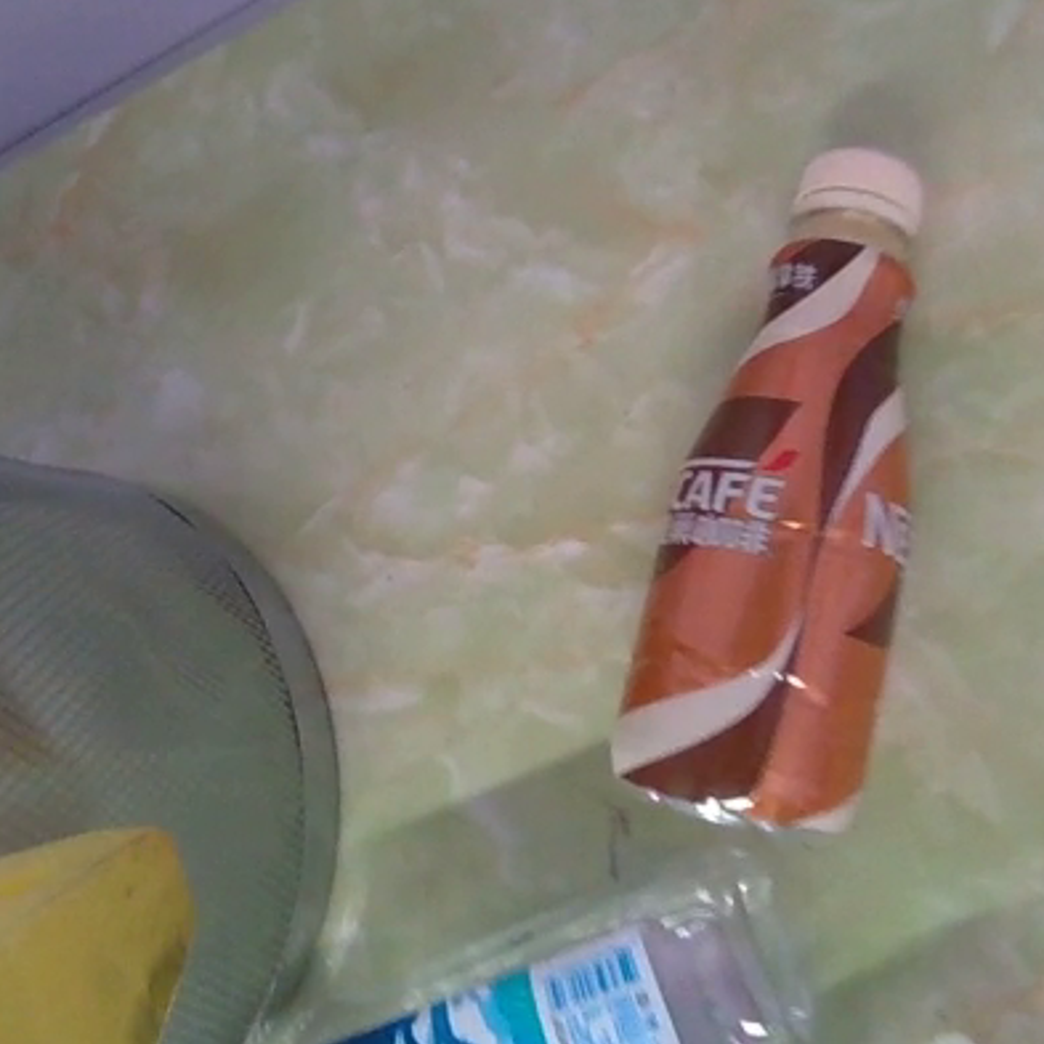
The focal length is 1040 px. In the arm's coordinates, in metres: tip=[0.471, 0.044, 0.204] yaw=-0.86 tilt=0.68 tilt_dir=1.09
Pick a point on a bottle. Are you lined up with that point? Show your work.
Bottle: pixel (763, 638)
Where the gripper would land if it went straight down: (908, 730)
Offset right in the picture ≈ -0.022 m
Offset up in the picture ≈ 0.023 m
Picture right, in the arm's axes = (cos(yaw), sin(yaw)) = (cos(-0.86), sin(-0.86)) = (0.652, -0.758)
Picture up, in the arm's axes = (-sin(yaw), cos(yaw)) = (0.758, 0.652)
Move = offset right * picture right + offset up * picture up = -0.022 * (0.652, -0.758) + 0.023 * (0.758, 0.652) = (0.003, 0.032) m
Target = tip + move = (0.471, 0.044) + (0.003, 0.032) = (0.474, 0.076) m
Length of the move = sqrt(0.003^2 + 0.032^2) = 0.032 m
Lined up (within 0.02 m)? 0.032 >= 0.02, so no
